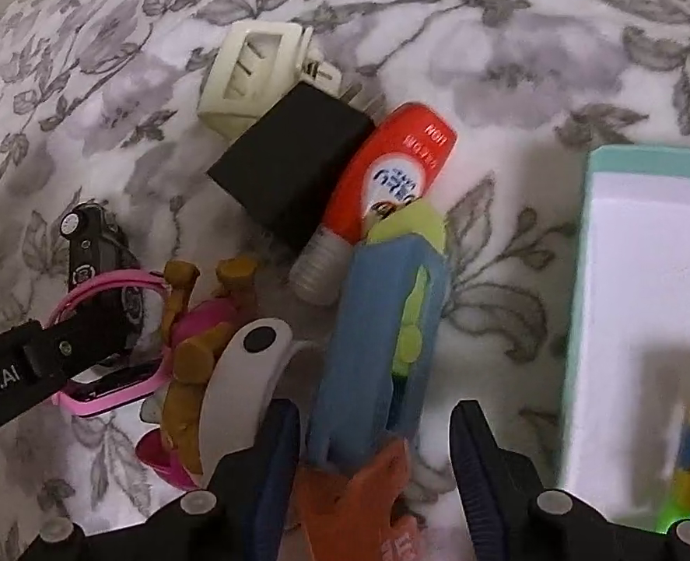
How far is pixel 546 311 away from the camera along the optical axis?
139 millimetres

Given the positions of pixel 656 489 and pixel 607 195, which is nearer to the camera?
pixel 656 489

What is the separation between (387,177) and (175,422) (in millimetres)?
99

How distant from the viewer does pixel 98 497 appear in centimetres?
17.8

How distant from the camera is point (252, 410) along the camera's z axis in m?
0.114

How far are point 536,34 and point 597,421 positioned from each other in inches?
5.72

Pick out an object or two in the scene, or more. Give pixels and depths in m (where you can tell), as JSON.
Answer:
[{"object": "cube", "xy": [287, 170], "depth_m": 0.153}, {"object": "blue-and-orange toy", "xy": [373, 364], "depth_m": 0.117}, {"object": "tray", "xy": [586, 302]}]

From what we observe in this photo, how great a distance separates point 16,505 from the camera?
198mm

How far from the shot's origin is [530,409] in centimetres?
13.2

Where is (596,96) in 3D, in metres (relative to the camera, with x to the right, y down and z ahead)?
(0.091, -0.069, 0.149)

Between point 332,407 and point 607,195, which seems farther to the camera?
point 607,195

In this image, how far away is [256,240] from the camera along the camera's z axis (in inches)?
7.18

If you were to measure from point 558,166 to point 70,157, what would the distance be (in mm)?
262

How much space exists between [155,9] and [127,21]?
0.028m

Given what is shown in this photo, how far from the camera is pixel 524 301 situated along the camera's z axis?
0.465ft

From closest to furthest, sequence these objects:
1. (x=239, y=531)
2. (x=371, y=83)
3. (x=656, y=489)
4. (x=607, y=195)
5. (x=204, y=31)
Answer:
(x=239, y=531)
(x=656, y=489)
(x=607, y=195)
(x=371, y=83)
(x=204, y=31)

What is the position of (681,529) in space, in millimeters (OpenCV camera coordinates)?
(57, 42, 58)

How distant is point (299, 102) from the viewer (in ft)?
0.529
